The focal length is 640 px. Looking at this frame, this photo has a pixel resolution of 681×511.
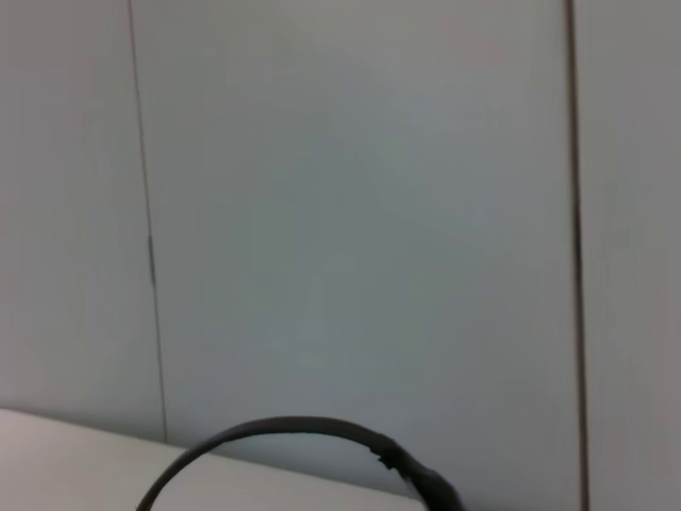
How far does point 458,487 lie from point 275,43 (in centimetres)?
37.0

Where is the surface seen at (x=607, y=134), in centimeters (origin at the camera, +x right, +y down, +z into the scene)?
(16.0, -7.6, 40.2)

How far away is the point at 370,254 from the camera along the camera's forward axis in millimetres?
495

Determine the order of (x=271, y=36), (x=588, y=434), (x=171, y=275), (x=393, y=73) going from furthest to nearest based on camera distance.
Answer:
(x=171, y=275)
(x=271, y=36)
(x=393, y=73)
(x=588, y=434)

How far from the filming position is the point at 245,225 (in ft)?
1.809

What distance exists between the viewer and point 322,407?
0.533m

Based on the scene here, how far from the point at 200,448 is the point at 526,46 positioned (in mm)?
437

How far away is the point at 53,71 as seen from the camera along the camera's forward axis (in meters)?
0.647

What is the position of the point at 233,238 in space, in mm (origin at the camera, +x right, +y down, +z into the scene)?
(-99, -16, 560)

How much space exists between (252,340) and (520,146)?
279mm

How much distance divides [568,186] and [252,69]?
270 mm

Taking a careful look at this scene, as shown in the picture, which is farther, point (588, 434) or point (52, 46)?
point (52, 46)

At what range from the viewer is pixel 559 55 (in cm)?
41.1

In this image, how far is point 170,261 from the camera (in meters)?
0.599

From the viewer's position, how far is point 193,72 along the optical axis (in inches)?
22.10

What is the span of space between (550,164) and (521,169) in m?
0.019

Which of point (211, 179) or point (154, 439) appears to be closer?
point (211, 179)

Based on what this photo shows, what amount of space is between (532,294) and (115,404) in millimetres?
441

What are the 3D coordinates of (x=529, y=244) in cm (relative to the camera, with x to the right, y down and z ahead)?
(12.2, -0.9, 43.4)

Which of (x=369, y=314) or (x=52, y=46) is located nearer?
(x=369, y=314)

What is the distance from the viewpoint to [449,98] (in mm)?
450

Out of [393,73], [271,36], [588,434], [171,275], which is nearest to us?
[588,434]

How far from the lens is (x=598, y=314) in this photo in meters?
0.417
